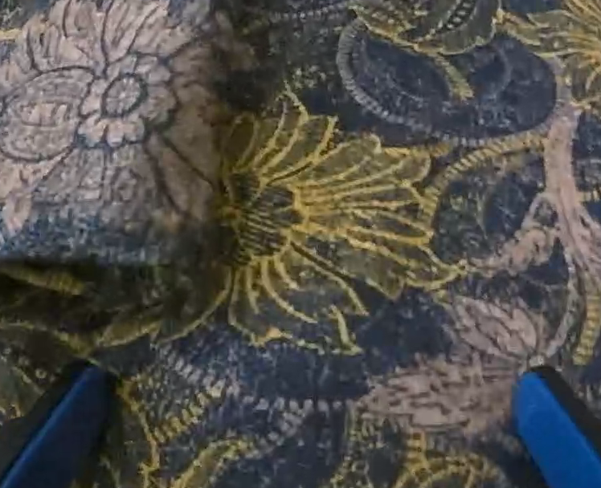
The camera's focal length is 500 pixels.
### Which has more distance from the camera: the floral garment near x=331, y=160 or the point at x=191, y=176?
the floral garment near x=331, y=160

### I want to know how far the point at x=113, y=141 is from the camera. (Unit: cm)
10.5 cm

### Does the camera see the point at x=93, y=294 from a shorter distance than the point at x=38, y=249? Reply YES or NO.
NO

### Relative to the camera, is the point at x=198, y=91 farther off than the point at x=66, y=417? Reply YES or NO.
YES

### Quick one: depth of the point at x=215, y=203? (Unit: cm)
11.3 cm

